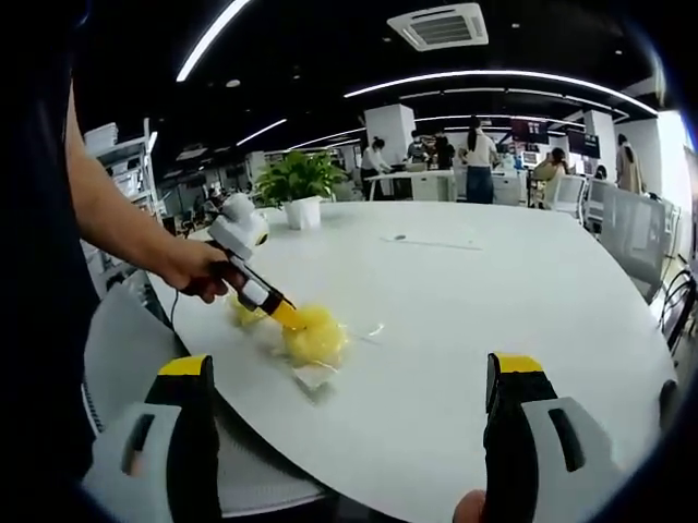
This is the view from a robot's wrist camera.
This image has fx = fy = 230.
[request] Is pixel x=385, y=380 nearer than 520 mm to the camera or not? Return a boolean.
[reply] true
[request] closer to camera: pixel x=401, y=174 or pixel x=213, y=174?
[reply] pixel x=401, y=174
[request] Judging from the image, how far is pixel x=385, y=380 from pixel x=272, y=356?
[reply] 160 mm
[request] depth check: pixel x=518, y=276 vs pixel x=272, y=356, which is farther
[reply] pixel x=518, y=276
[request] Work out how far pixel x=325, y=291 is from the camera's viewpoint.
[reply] 449 mm
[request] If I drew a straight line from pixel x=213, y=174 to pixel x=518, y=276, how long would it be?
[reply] 6604 mm
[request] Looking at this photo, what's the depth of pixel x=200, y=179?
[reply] 4862 mm
